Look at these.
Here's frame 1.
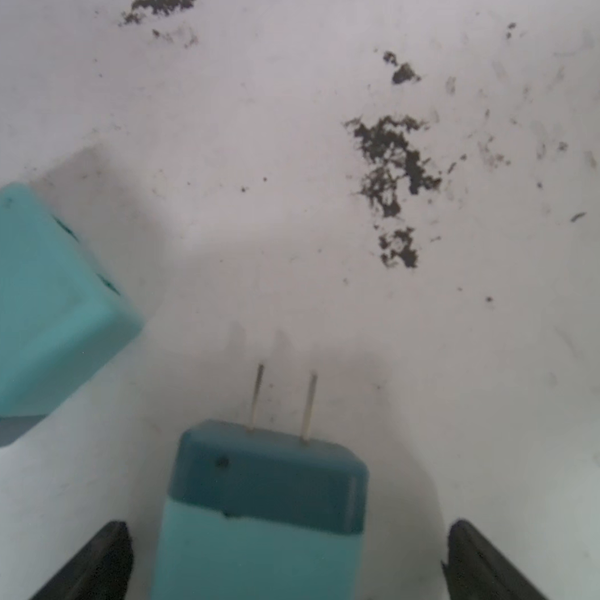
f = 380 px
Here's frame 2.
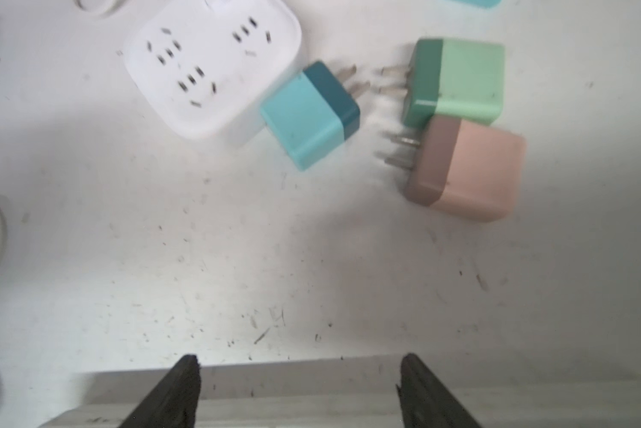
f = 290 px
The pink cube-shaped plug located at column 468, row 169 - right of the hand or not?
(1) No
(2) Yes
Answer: 2
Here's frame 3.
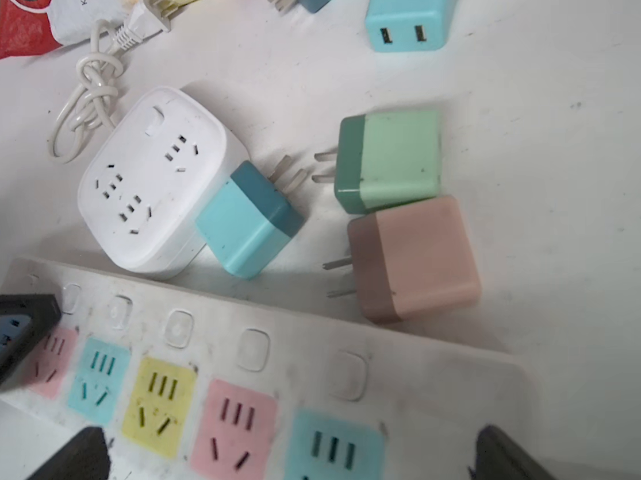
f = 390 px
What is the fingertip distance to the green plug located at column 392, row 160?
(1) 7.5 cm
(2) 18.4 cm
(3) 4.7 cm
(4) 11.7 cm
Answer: 4
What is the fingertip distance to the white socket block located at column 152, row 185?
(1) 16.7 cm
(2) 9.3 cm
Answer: 1
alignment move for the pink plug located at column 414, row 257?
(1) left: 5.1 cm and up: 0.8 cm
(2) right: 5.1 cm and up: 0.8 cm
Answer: 2
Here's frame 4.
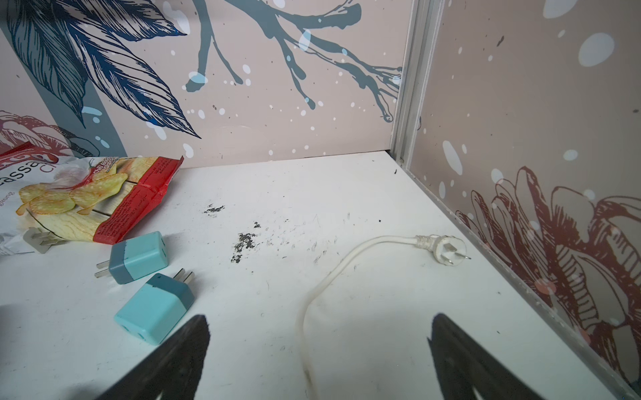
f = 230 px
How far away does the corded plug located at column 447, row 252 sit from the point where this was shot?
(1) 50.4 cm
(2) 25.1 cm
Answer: 2
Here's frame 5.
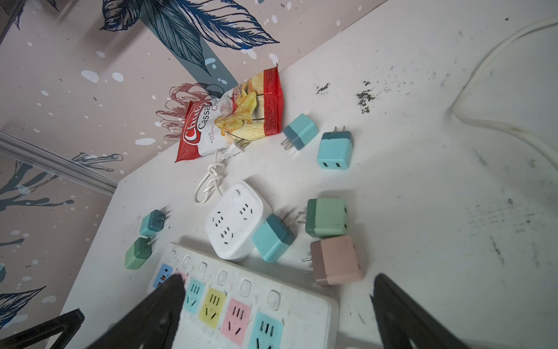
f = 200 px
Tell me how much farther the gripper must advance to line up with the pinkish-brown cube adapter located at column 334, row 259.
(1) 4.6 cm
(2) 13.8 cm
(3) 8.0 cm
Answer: 3
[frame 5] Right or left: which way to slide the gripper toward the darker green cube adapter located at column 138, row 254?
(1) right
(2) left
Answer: 2
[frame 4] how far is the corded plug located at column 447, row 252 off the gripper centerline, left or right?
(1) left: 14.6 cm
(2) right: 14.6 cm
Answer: 2
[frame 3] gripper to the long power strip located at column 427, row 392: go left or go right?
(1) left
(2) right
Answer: 2
